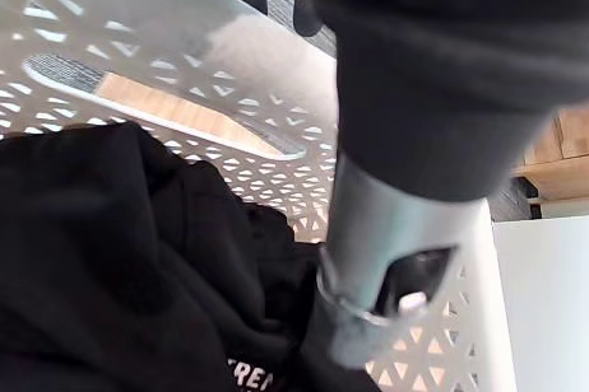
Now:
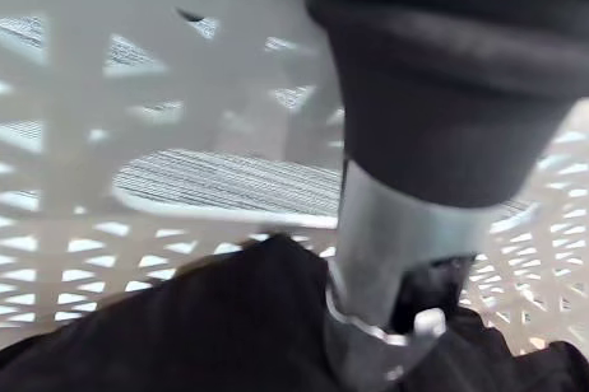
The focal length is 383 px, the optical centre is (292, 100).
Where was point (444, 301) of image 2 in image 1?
on the gripper
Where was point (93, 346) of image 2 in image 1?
on the gripper
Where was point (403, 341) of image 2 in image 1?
on the gripper
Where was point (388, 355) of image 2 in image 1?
on the gripper
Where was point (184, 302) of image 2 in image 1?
on the gripper
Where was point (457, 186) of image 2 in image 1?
on the gripper
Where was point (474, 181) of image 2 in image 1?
on the gripper
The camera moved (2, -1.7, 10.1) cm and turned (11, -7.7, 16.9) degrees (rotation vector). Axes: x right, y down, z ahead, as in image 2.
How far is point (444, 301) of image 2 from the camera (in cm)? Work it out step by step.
Same point in image 1: it moves with the camera, so can't triangulate
Depth by eye ≈ 6.4 cm
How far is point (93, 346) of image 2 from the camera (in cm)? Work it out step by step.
Same point in image 1: it moves with the camera, so can't triangulate
Depth by eye ≈ 9.9 cm
